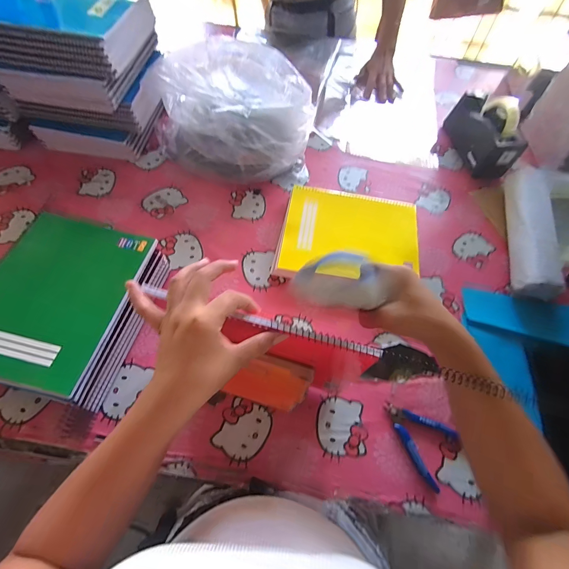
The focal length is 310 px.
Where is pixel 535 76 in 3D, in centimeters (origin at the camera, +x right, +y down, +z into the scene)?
(65.0, -54.0, 80.7)

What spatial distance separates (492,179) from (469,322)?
0.404m

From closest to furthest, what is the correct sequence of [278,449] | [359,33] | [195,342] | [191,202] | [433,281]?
[195,342] → [278,449] → [433,281] → [191,202] → [359,33]

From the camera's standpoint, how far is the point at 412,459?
0.436 m

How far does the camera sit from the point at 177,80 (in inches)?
21.88

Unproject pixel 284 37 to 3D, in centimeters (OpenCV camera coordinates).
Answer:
(-0.1, -83.6, 105.2)

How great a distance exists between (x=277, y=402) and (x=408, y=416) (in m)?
0.198

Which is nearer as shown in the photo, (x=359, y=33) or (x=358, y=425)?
(x=358, y=425)

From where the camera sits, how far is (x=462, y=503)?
421 millimetres

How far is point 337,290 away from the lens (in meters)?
0.311

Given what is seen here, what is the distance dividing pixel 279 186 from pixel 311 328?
1.082 feet

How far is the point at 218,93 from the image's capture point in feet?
1.886

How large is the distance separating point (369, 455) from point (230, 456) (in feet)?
0.642

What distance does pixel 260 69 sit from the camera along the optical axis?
625 mm

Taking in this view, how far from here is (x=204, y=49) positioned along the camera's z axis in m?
0.641

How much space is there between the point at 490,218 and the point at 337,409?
20.76 inches

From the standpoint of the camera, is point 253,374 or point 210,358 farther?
point 253,374

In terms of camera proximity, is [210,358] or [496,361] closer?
[210,358]

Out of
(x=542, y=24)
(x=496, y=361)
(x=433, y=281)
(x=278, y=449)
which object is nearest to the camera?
(x=278, y=449)

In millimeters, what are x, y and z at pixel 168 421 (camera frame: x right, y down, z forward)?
(-96, 112, 255)

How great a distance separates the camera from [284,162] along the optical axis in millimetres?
649

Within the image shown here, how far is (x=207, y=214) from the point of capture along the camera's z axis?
635mm

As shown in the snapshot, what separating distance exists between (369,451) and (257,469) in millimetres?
161
